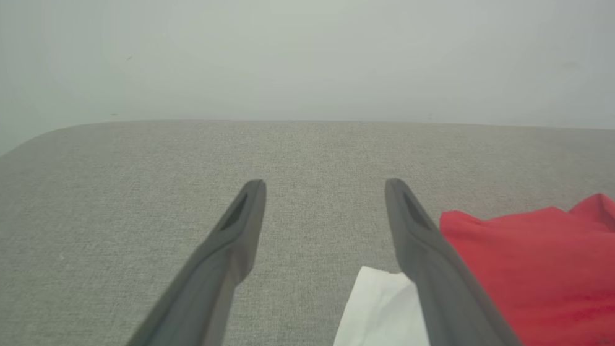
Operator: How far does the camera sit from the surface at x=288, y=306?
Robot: It's roughly 20.0 cm from the lens.
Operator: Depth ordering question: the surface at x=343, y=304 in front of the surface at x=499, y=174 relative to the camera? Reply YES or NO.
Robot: YES
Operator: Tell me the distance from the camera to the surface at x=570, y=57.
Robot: That's 55.0 cm.
